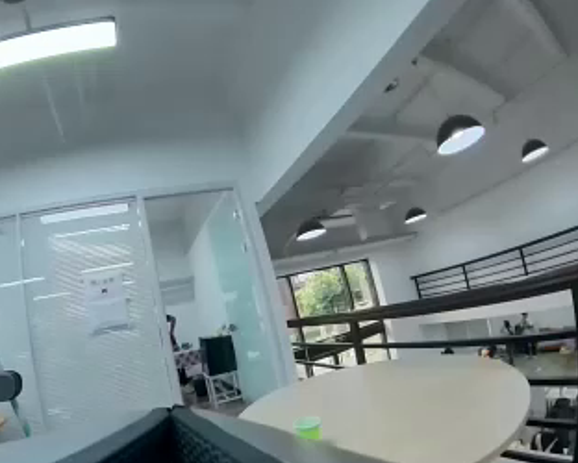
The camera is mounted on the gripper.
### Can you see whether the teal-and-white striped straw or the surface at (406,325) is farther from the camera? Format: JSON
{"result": null}

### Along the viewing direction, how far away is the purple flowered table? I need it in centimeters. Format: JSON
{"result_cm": null}

### I'd like to know the distance between the surface at (263,117) and the cup at (306,428). I need it in centimeters. Format: JSON
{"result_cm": 229}

### In this image, which is closer: the surface at (204,99) or the surface at (236,375)? Format: JSON
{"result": "surface at (204,99)"}

### Depth estimate for the surface at (247,347), please. I need it in centimeters. Format: JSON
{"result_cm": 272}

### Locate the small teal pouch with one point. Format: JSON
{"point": null}

